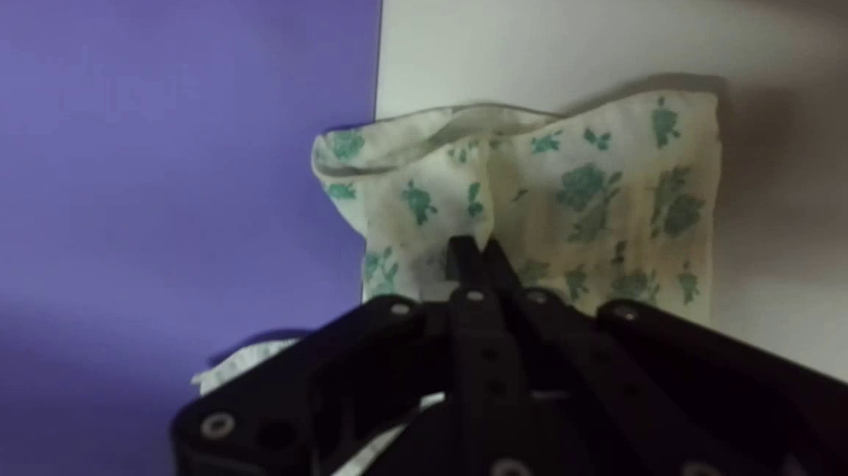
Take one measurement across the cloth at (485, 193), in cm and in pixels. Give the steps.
Real span ≈ 13.9 cm
Endpoints: (321, 182), (712, 209)
Span in pixels = √((712 − 321)² + (209 − 182)²) = 392 px
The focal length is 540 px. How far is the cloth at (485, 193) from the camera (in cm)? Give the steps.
Depth = focal length × real span / span in pixels = 540 × 13.9 / 392 = 19.1 cm
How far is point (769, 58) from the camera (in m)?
0.192
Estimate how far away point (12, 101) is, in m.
0.202
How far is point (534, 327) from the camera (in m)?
0.116
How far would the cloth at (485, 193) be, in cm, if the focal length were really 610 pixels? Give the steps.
Depth = focal length × real span / span in pixels = 610 × 13.9 / 392 = 21.6 cm
